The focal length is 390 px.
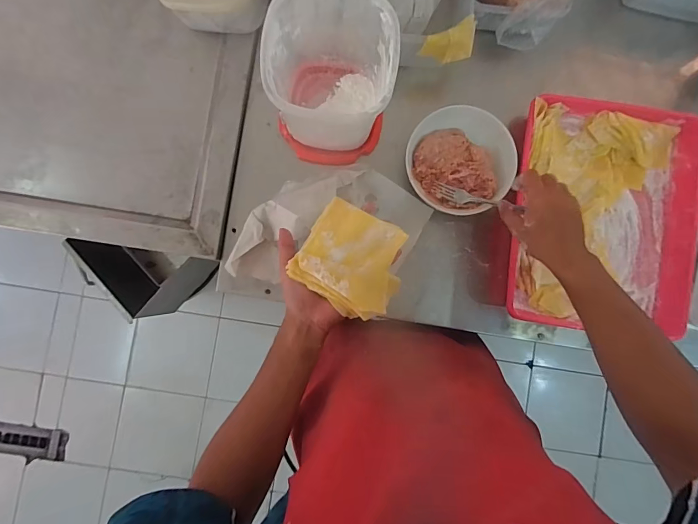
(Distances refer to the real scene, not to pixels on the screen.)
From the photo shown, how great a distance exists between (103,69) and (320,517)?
0.744m

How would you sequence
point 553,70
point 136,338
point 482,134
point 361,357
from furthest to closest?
point 136,338, point 553,70, point 482,134, point 361,357

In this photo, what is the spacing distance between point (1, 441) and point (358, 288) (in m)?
1.725

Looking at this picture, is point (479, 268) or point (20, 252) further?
point (20, 252)

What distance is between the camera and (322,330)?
0.487 metres

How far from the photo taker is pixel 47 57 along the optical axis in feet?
2.117

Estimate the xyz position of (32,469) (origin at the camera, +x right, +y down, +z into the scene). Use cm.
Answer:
(-115.7, 75.9, 144.9)

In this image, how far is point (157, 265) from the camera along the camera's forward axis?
123.8 cm

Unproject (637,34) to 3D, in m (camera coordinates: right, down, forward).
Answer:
(0.505, -0.399, 0.684)

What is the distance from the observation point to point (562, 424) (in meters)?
1.549

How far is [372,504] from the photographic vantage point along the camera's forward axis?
250 mm

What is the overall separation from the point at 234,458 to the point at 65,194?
1.753ft

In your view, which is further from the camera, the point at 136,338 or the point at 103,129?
the point at 136,338

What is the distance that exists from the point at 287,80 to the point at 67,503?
1781 mm

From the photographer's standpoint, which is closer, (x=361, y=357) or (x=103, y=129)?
(x=361, y=357)

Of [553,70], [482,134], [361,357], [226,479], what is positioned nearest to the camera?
[226,479]

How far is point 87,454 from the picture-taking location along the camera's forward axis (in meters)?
1.496

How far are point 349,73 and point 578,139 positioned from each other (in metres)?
0.400

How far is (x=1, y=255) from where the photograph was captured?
146.7 cm

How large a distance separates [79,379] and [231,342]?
571 mm

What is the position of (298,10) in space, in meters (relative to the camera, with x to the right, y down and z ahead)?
(-0.071, -0.352, 0.550)

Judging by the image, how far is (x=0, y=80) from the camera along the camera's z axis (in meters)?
0.635

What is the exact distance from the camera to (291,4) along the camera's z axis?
54.2 centimetres
